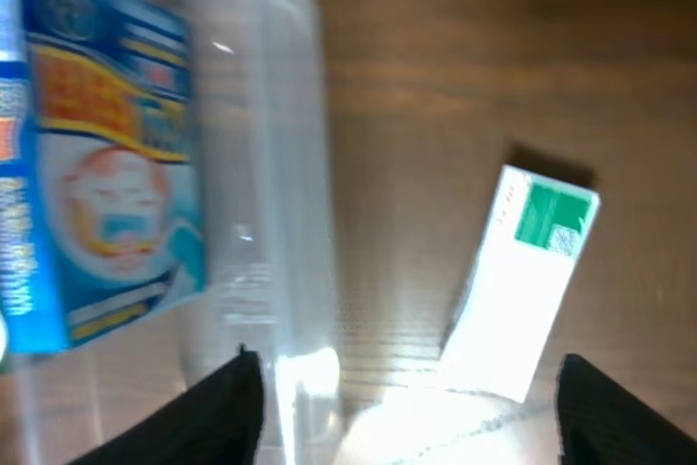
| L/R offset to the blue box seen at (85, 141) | 0.150 m left |
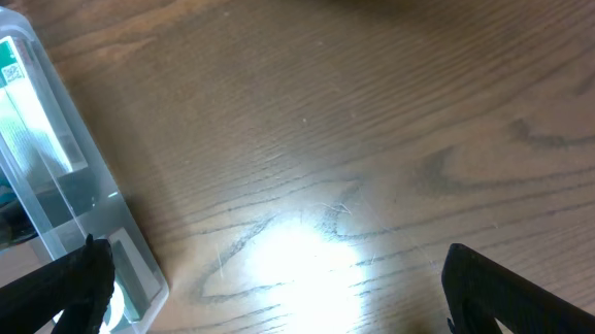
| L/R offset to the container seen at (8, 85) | 0.219 m left |
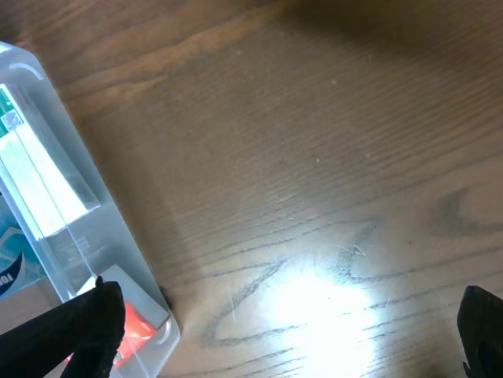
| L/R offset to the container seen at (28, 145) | 0.211 m left |
